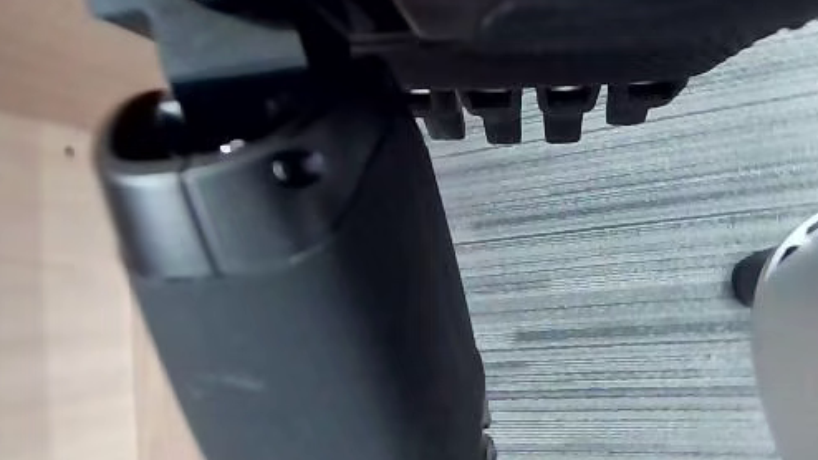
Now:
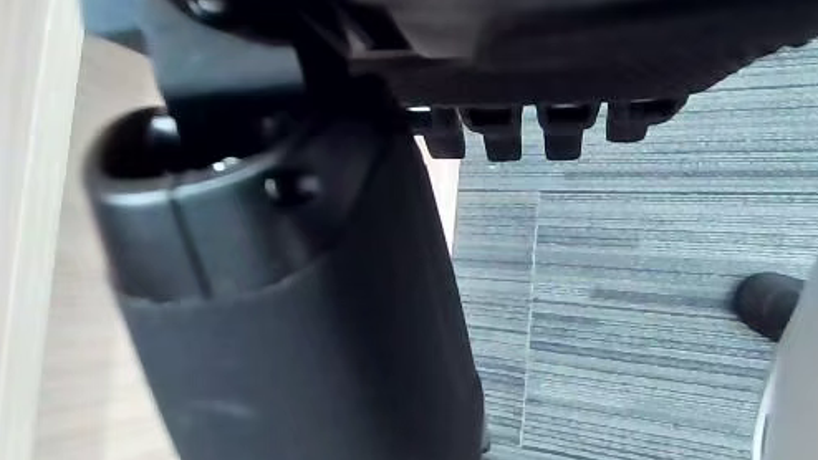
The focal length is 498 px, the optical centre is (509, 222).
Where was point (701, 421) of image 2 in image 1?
[631, 446]
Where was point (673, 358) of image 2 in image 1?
[597, 389]
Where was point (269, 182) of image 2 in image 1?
on the gripper
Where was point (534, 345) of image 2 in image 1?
hidden
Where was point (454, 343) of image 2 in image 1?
on the gripper
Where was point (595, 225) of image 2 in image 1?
[507, 272]
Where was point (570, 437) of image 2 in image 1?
out of view
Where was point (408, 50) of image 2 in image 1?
on the gripper
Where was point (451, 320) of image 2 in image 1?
on the gripper
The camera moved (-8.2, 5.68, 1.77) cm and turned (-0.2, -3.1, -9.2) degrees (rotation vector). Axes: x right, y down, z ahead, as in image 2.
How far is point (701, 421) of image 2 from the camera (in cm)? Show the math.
Match in image 1: (631, 446)
Lens distortion: small
Without the rotation = (631, 446) rotated by (0.2, 3.1, 9.2) degrees = (622, 466)
Shift in x = 622 - 701 = -79 px
Pixels from centre = 622 - 509 = 113 px
Depth = (focal length * move right - pixels from centre * move ahead) / shift = (498 * (-8.2) - 113 * 1.77) / (-79) = (-4083.6 - 200.01) / (-79) = -4283.61 / (-79) = 54.2 cm
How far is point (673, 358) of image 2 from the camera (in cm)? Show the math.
Match in image 1: (597, 389)
Lens distortion: small
Without the rotation = (597, 389) rotated by (0.2, 3.1, 9.2) degrees = (597, 403)
Shift in x = 597 - 673 = -76 px
Pixels from centre = 597 - 509 = 88 px
Depth = (focal length * move right - pixels from centre * move ahead) / shift = (498 * (-8.2) - 88 * 1.77) / (-76) = (-4083.6 - 155.76) / (-76) = -4239.36 / (-76) = 55.8 cm
